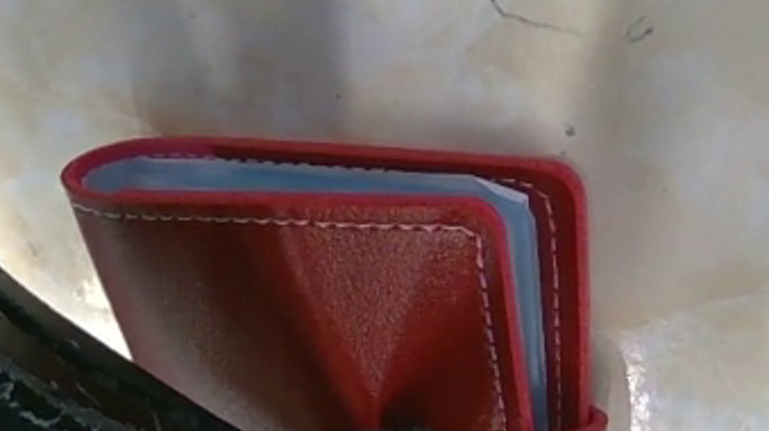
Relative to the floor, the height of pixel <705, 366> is 0.000 metres.
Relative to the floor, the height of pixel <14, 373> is 0.059 metres.
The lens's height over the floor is 0.117 metres.
